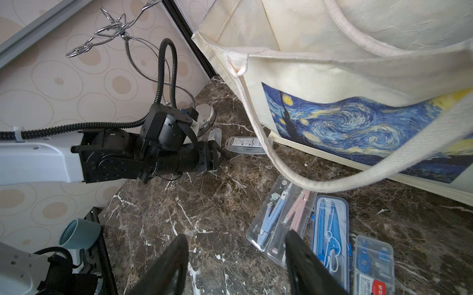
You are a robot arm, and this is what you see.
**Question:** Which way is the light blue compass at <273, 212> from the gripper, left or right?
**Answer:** right

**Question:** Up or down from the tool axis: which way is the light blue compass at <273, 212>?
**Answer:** down

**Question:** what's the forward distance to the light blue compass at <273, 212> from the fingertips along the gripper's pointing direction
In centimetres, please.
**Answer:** 16.9

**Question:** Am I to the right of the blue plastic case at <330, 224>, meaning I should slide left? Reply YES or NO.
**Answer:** NO

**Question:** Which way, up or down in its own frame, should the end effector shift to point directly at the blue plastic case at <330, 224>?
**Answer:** down

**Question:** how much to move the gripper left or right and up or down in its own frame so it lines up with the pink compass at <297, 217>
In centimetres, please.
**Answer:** 10.7 right / 14.7 down

